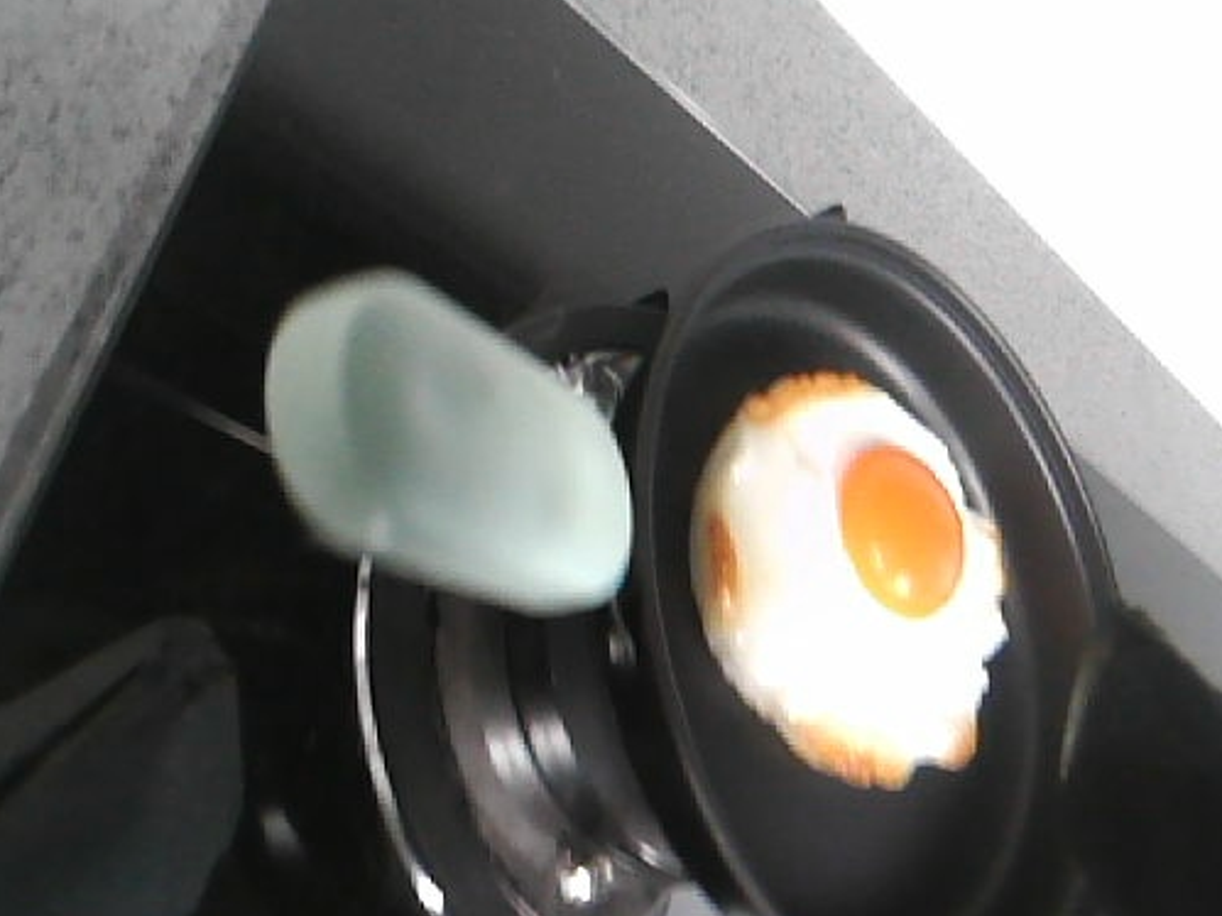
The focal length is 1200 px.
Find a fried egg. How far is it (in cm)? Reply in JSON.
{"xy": [846, 564], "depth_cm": 25.8}
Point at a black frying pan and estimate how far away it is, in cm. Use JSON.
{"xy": [931, 907], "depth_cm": 25.6}
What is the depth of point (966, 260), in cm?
50.0
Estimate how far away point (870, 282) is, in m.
0.28
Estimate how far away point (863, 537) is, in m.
0.26
